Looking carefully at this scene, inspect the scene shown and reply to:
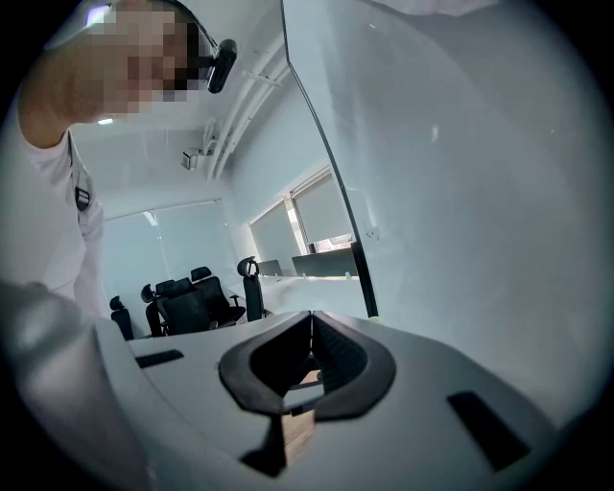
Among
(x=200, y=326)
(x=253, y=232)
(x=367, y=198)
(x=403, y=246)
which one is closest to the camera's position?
(x=403, y=246)

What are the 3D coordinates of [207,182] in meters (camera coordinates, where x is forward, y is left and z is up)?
(2.249, 1.892, 1.117)

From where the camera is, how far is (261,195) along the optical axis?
1913 mm

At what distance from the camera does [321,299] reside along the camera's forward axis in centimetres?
93.0

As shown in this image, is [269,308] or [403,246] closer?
[403,246]

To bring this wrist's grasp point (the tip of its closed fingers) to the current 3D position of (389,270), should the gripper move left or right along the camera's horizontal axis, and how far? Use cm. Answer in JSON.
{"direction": "right", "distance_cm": 12.2}

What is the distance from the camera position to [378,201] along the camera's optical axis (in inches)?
6.58

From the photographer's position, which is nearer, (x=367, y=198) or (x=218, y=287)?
(x=367, y=198)

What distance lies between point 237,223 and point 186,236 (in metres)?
0.924

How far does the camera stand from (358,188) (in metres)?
0.212

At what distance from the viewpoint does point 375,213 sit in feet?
0.605

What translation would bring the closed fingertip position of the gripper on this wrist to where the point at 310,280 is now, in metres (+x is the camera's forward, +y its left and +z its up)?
(1.318, -0.013, -0.325)

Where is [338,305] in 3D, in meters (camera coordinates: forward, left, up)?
(0.794, -0.164, -0.364)

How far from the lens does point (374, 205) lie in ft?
0.590

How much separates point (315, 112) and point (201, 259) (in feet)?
8.527

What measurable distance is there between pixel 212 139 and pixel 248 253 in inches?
79.58

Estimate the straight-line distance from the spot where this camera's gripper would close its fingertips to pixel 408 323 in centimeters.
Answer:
16.8

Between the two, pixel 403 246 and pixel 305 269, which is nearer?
pixel 403 246

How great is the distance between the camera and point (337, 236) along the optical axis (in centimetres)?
147.0

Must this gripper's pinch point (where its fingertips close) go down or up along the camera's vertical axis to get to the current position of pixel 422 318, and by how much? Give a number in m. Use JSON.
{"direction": "down", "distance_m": 0.035}

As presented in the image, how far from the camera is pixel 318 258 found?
134.5cm

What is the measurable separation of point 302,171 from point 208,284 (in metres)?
2.067

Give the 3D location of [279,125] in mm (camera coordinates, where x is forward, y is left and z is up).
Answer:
(1377, 346, 1353)

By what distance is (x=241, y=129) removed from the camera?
1.467 metres

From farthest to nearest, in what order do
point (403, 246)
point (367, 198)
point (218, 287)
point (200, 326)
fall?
point (218, 287) > point (200, 326) > point (367, 198) > point (403, 246)

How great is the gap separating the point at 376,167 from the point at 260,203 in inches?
80.68

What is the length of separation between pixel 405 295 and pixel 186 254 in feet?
8.944
